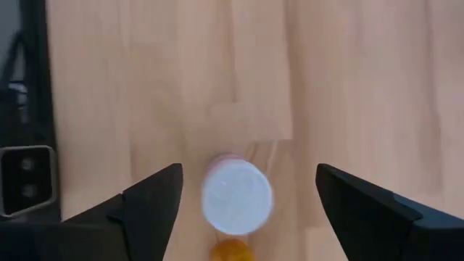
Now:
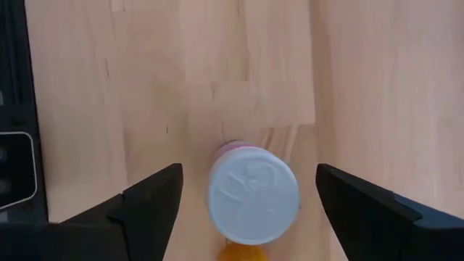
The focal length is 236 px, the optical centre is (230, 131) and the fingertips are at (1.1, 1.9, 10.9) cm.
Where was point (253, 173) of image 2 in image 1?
[238, 181]
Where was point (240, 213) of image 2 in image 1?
[229, 214]
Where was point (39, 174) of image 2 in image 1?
[55, 181]
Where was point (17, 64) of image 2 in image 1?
[40, 87]
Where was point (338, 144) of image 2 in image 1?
[311, 157]
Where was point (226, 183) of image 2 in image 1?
[218, 188]
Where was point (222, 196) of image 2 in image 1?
[215, 198]
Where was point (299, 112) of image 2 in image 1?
[278, 130]
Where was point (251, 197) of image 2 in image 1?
[236, 201]
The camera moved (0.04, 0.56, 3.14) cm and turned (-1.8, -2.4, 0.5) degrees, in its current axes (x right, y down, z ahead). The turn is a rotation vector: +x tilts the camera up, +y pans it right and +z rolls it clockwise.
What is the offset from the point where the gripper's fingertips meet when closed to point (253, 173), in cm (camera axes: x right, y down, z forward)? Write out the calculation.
Same point in image 1: (238, 181)
Lens distortion: small
Without the rotation = (238, 181) rotated by (1.8, 2.4, -0.5) degrees = (248, 173)
Shift in x = 248 - 253 = -5 px, too small to triangulate
Estimated depth ≈ 9.2 cm
Right of the camera = (x - centre x) × depth / focal length = (253 - 230) × 9.2 / 236 = 0.9 cm
Down from the camera = (y - centre y) × depth / focal length = (173 - 131) × 9.2 / 236 = 1.6 cm
Offset = (right, down, depth) - fingertips = (0.9, 1.6, 9.2) - (1.1, 1.9, 10.9) = (-0.2, -0.3, -1.7) cm
Between the fingers? yes
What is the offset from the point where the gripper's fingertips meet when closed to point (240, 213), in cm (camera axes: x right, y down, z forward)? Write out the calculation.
Same point in image 1: (229, 214)
Lens distortion: small
Without the rotation = (229, 214) rotated by (1.8, 2.4, -0.5) degrees = (240, 206)
Shift in y = 206 - 213 = -7 px, too small to triangulate
Estimated depth ≈ 9.2 cm
Right of the camera = (x - centre x) × depth / focal length = (240 - 230) × 9.2 / 236 = 0.4 cm
Down from the camera = (y - centre y) × depth / focal length = (213 - 131) × 9.2 / 236 = 3.2 cm
Offset = (right, down, depth) - fingertips = (0.4, 3.2, 9.2) - (1.1, 1.9, 10.9) = (-0.7, 1.3, -1.7) cm
Between the fingers? yes
